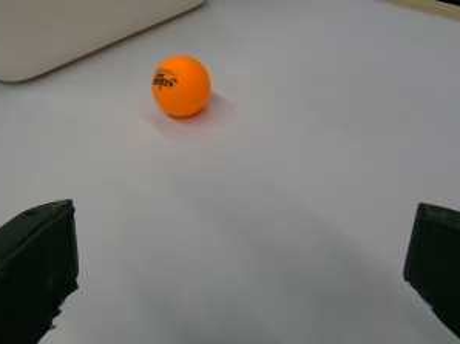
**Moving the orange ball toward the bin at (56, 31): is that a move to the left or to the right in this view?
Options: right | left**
left

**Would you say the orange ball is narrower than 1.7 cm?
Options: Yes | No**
No

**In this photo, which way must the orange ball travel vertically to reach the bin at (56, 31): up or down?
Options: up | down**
up

